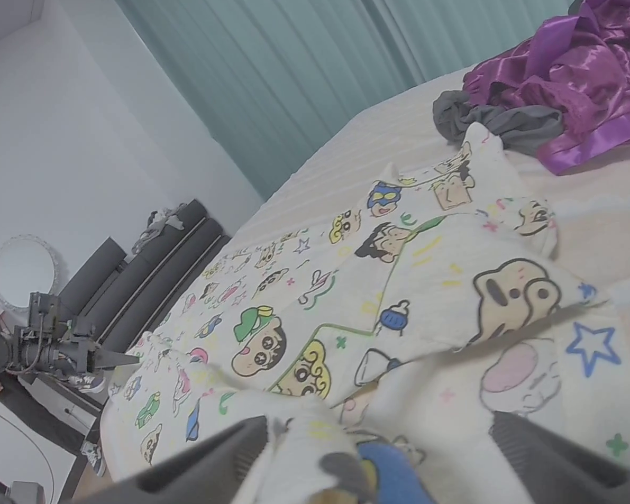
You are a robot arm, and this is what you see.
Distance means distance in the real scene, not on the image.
Point (339,145) and point (234,164) sit about 1744 mm from each other.
In this image, the depth of point (261,41) is roughly 1520 mm.
When point (339,145) and point (234,164) are compared by distance to the camera, the closer is point (339,145).
The camera sees point (421,407) at a depth of 107 mm.
Of the two, point (432,49) and point (457,276), the one nearest the camera is point (457,276).
In this image, the depth of point (408,210) is roughly 236 mm.
